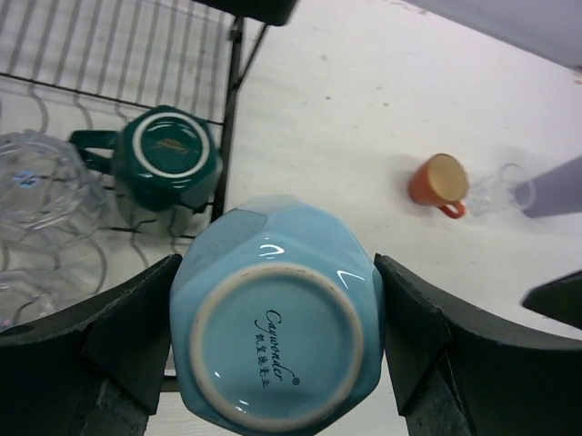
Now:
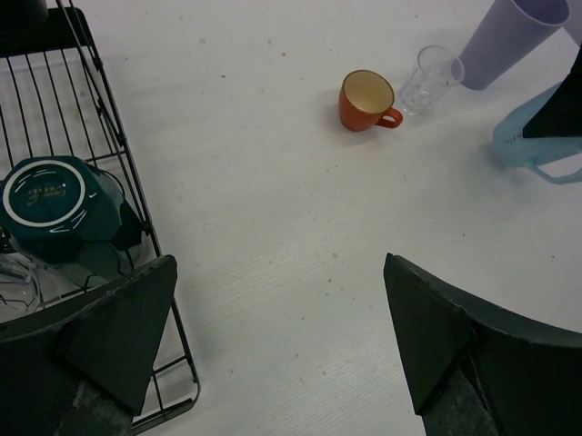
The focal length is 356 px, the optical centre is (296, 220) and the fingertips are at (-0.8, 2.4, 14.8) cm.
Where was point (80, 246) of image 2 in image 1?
[171, 204]
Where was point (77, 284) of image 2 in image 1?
[127, 223]
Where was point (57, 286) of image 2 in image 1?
[112, 216]
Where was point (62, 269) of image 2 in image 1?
[138, 210]
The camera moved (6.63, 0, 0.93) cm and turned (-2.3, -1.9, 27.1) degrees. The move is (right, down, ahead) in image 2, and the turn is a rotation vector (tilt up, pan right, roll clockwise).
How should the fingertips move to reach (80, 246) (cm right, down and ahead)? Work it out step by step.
Match in image 1: (171, 204)
Lens distortion: small
Without the rotation = (171, 204) rotated by (2.3, 1.9, -27.1) degrees = (187, 246)
Shift in x = 187 − 80 = 107 px
Pixels from centre = 187 − 296 = -109 px
Depth = (focal length × move right − pixels from centre × move ahead) / shift = (356 × 6.63 − (-109) × 0.93) / 107 = (2360.28 − (-101.37)) / 107 = 2461.65 / 107 = 23.0 cm
Right of the camera ≈ -14.1 cm
Down from the camera ≈ 1.6 cm
Offset = (right, down, depth) − fingertips = (-14.1, 1.6, 23.0) − (-0.8, 2.4, 14.8) = (-13.3, -0.8, 8.2) cm
Between the fingers? no
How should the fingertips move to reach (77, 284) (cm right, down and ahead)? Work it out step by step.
Match in image 1: (127, 223)
Lens distortion: small
Without the rotation = (127, 223) rotated by (2.3, 1.9, -27.1) degrees = (158, 282)
Shift in x = 158 − 77 = 81 px
Pixels from centre = 158 − 296 = -138 px
Depth = (focal length × move right − pixels from centre × move ahead) / shift = (356 × 6.63 − (-138) × 0.93) / 81 = (2360.28 − (-128.34)) / 81 = 2488.62 / 81 = 30.7 cm
Right of the camera ≈ -19.2 cm
Down from the camera ≈ 5.6 cm
Offset = (right, down, depth) − fingertips = (-19.2, 5.6, 30.7) − (-0.8, 2.4, 14.8) = (-18.4, 3.2, 15.9) cm
Between the fingers? no
